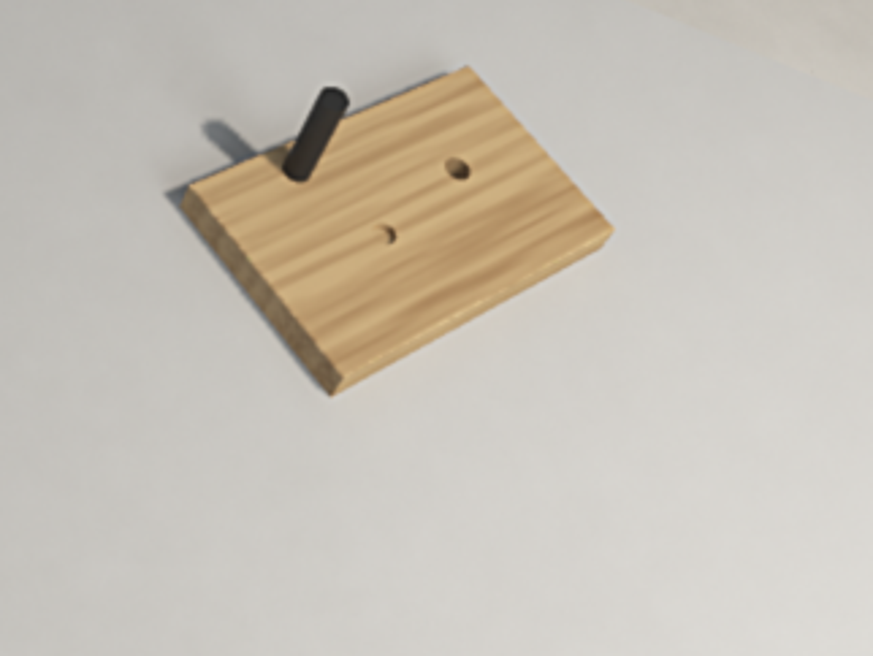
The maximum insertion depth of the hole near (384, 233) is 3 mm.
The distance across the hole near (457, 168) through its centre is 9 mm.
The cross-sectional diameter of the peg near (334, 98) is 9 mm.
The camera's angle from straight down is 41 degrees.
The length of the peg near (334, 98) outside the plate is 35 mm.
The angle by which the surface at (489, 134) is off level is 0 degrees.
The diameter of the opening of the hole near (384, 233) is 8 mm.
